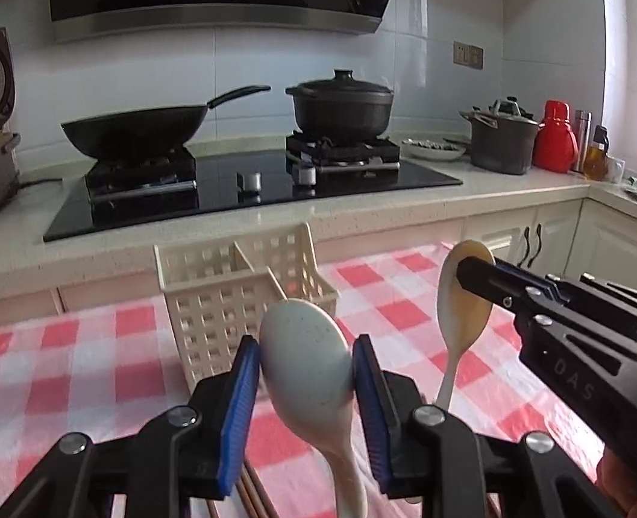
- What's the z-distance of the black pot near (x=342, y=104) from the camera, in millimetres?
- 738 millimetres
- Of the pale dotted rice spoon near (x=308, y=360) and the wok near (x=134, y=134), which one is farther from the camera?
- The wok
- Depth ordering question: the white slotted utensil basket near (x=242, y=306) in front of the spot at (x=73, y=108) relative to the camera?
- Yes
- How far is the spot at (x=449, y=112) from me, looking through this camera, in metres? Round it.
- 1.35 metres
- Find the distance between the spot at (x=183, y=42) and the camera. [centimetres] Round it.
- 85 centimetres
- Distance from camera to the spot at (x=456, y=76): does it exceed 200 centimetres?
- No
